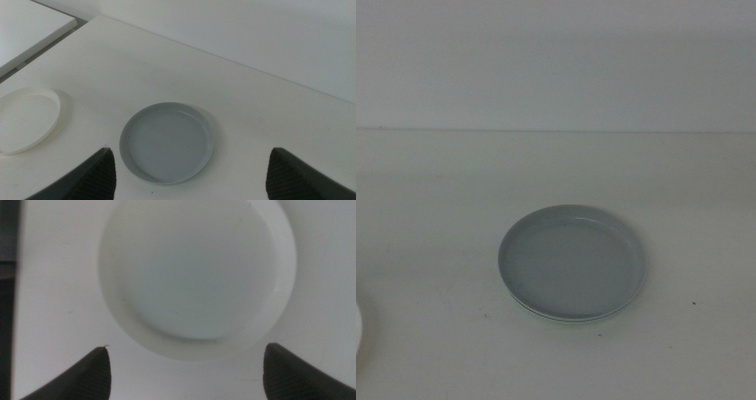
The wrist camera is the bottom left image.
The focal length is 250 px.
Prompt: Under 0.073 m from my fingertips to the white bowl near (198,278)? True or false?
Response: false

